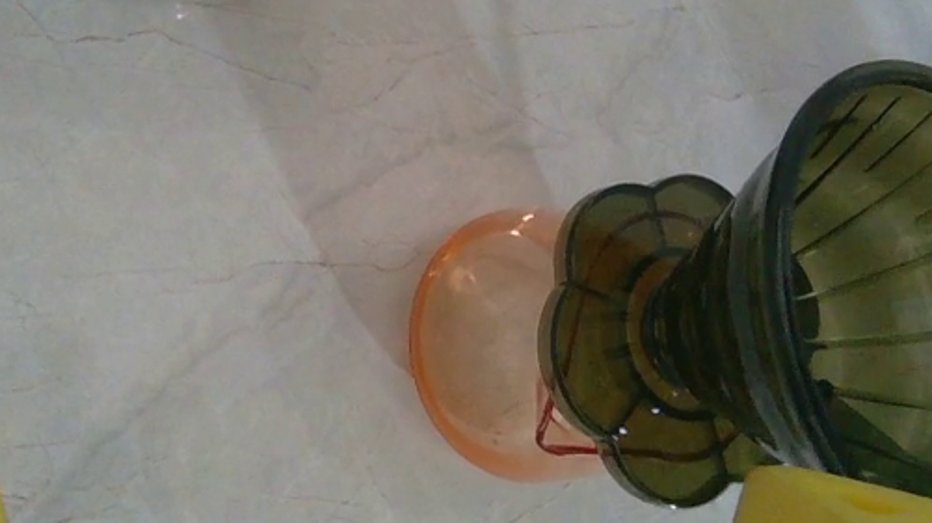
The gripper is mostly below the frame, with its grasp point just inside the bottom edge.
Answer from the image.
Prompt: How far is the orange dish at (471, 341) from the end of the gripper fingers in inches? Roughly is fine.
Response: Approximately 8 inches.

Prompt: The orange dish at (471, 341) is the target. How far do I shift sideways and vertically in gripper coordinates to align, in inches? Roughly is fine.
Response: 2 inches to the right and 4 inches down.

